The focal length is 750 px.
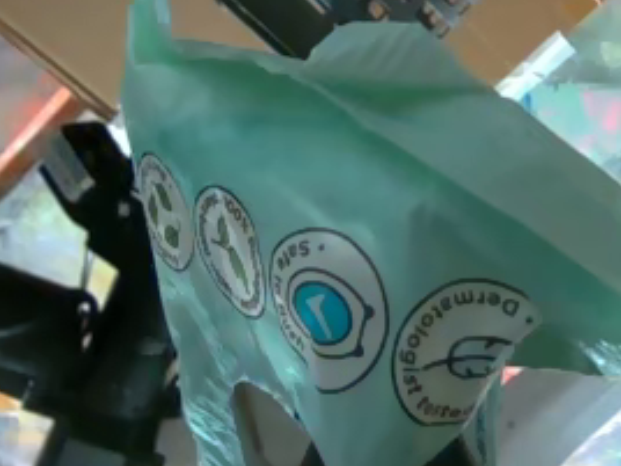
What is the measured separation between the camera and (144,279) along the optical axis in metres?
0.432

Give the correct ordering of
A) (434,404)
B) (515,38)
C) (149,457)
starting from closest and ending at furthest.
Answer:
(434,404) < (149,457) < (515,38)

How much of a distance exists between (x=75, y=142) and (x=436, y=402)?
39.6 cm

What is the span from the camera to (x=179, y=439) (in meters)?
0.496

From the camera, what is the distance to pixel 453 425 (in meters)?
0.077

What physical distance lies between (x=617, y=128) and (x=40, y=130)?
0.797 metres

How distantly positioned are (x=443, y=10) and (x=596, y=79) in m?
0.556

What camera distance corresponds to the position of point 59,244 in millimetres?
1112

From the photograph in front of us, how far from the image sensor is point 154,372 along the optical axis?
0.460 m

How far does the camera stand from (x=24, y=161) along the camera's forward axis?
104.6 cm

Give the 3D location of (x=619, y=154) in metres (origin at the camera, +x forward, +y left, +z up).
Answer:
(1.057, -0.451, 0.114)

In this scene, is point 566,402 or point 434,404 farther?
point 566,402

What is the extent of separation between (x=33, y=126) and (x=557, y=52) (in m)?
0.707

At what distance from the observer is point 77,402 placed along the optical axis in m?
0.467

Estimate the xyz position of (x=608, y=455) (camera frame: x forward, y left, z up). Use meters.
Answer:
(1.383, -0.558, -0.416)

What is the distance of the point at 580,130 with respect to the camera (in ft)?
3.403

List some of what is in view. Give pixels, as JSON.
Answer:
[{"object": "packet", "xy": [353, 223]}]
